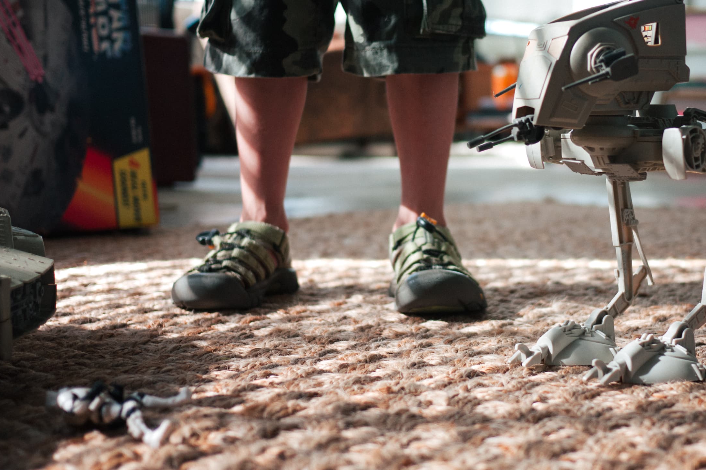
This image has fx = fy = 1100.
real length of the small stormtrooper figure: 9.3 cm
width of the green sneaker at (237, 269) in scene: 9.1 cm
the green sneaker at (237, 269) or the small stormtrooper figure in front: The small stormtrooper figure
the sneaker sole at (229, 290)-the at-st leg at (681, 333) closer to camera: The at-st leg
